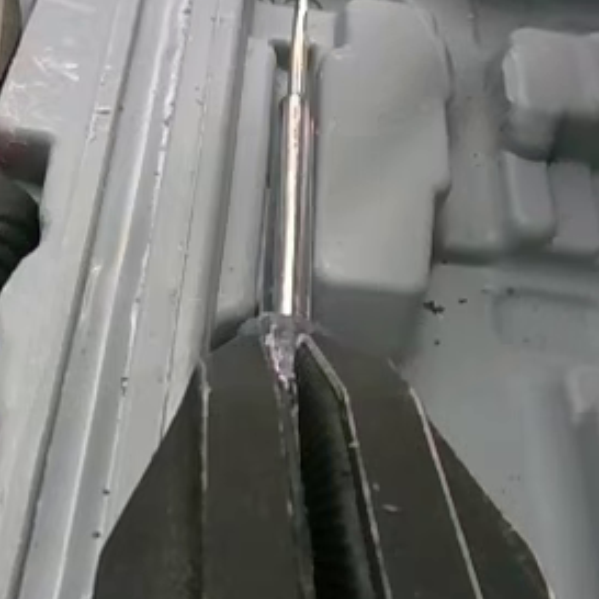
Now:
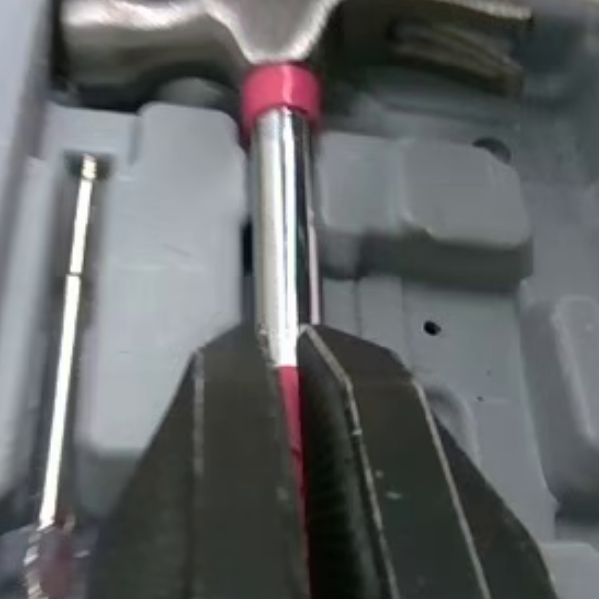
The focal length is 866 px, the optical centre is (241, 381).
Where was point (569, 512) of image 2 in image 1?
out of view
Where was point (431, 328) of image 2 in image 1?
out of view
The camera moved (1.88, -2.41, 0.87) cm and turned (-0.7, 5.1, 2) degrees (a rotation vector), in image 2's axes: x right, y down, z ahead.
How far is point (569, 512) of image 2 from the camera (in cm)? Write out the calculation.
In image 1: out of view, so can't triangulate
Depth by eye ≈ 12.5 cm
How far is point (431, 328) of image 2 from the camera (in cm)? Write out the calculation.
In image 1: out of view, so can't triangulate
Depth by eye ≈ 13.7 cm
